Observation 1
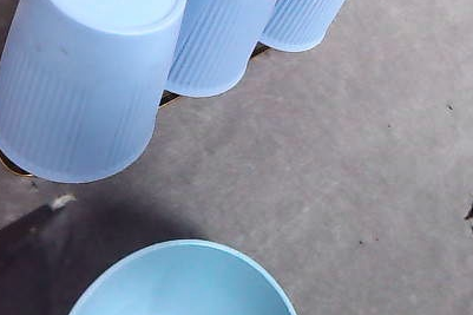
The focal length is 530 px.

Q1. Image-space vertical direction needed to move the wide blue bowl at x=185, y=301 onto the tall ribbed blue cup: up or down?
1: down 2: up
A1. 2

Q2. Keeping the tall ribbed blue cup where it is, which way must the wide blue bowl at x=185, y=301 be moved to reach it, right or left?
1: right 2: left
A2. 2

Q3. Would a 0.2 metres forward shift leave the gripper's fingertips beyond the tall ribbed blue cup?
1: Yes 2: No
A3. 1

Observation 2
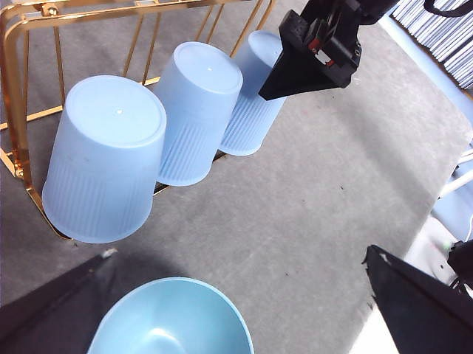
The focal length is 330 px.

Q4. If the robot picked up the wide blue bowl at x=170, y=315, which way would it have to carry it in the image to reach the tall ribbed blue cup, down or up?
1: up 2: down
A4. 1

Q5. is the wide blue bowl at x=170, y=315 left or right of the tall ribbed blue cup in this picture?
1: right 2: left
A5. 2

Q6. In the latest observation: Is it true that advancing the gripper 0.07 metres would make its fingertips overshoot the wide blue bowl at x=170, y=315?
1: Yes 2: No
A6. 2

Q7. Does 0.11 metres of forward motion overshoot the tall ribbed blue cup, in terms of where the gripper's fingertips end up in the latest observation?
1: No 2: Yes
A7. 1

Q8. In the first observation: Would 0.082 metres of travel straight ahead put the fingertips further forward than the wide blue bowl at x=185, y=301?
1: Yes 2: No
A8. 2

